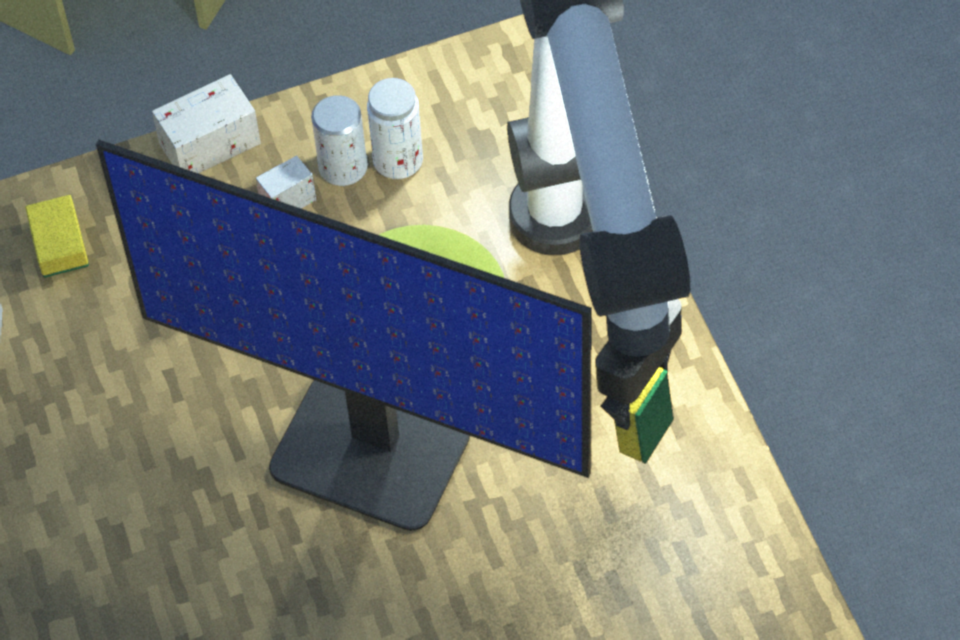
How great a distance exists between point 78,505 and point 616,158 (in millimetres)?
869

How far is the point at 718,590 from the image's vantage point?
3.186 metres

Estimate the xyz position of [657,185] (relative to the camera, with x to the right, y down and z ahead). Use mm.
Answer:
(302, -229, 4455)

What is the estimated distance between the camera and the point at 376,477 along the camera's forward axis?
3.274 meters

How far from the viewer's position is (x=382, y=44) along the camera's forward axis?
15.213ft

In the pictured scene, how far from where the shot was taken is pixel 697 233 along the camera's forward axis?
4400 mm

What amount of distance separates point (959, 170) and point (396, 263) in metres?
1.825

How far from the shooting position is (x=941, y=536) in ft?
13.395

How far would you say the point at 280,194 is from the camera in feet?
11.328

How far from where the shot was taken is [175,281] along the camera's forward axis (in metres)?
3.131

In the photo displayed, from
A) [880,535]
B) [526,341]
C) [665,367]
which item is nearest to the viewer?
[526,341]

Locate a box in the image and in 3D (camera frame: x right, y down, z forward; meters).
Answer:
(288, 183), at (-0.253, -0.180, 3.457)

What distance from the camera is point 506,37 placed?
3650mm

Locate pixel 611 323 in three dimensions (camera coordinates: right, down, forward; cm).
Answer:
(14.8, 0.4, 293.8)

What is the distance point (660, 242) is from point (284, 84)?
1.857 m

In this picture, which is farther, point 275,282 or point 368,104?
point 368,104

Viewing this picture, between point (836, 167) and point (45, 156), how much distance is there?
1362 mm

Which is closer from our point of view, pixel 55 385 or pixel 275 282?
pixel 275 282
